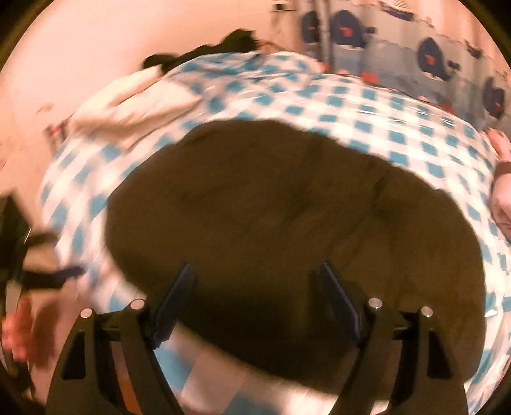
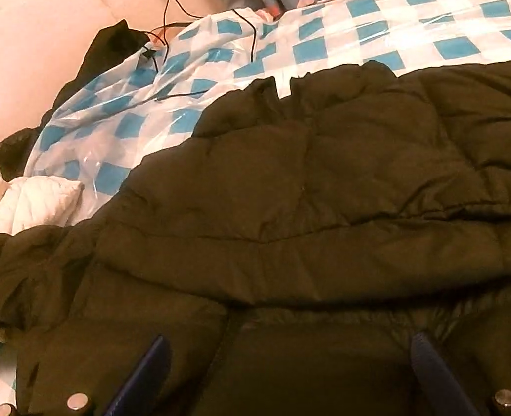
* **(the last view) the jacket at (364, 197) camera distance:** 177mm.
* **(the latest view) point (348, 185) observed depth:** 197mm.
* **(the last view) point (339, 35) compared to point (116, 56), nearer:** Point (339, 35).
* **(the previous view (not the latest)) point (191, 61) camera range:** 529mm.
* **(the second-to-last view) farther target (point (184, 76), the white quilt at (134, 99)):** Point (184, 76).
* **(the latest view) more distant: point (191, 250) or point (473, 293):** Point (191, 250).
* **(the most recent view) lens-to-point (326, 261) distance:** 149mm.
